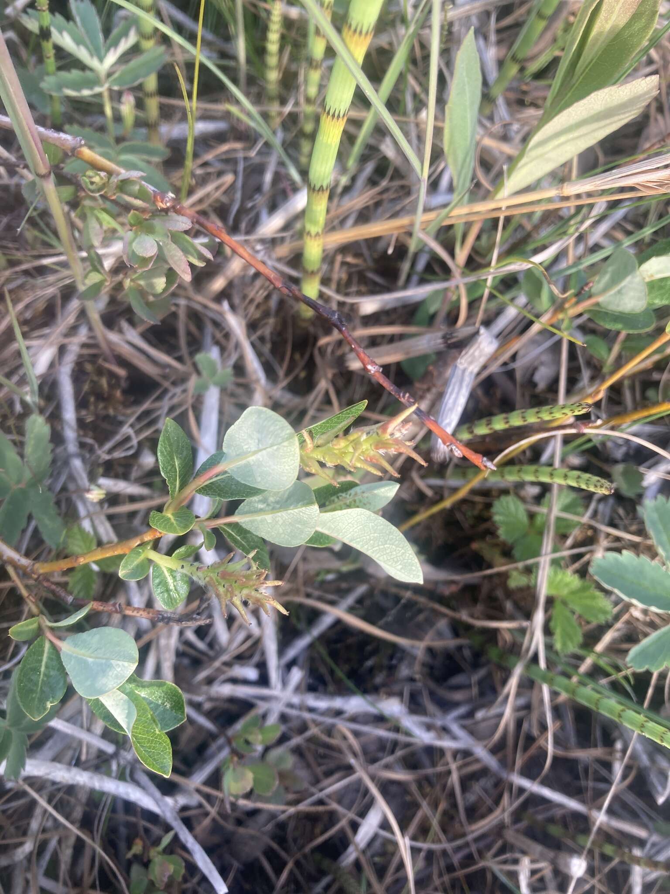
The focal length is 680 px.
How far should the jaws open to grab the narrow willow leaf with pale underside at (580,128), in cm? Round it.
1 cm

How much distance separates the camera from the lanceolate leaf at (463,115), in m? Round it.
0.16 m

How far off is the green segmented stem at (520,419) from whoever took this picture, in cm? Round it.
16 cm

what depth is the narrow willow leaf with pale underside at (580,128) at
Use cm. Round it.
15 cm

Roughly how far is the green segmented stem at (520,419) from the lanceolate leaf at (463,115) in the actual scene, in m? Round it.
0.07 m

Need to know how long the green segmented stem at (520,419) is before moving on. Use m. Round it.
0.03 m

